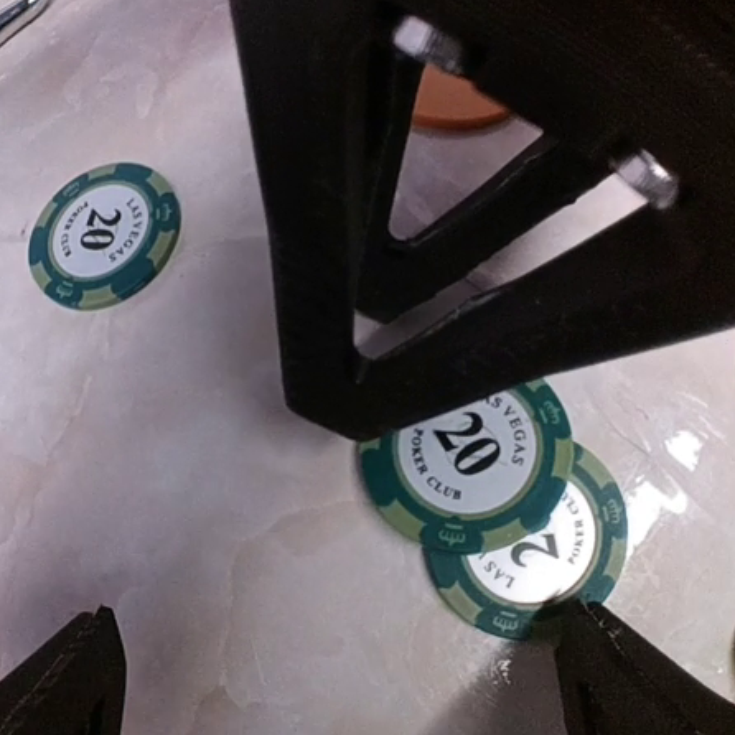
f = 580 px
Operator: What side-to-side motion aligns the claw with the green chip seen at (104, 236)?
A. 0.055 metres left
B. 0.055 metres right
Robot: A. 0.055 metres left
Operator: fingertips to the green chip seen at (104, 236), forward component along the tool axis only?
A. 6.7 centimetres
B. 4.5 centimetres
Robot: A. 6.7 centimetres
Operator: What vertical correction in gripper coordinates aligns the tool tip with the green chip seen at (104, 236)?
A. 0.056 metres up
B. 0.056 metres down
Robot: A. 0.056 metres up
